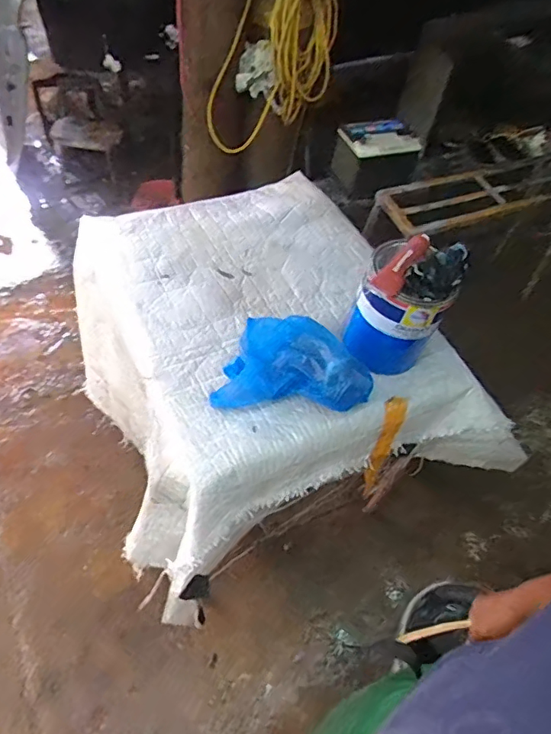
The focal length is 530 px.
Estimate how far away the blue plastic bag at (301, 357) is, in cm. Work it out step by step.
Edges: (209, 394), (368, 397)
Actual size ≈ 28.6 cm
Apparent size = √((368 - 209)² + (397 - 394)²) = 159 px
Distance from the camera = focal length · actual size / apparent size = 530 · 28.6 / 159 = 95.3 cm
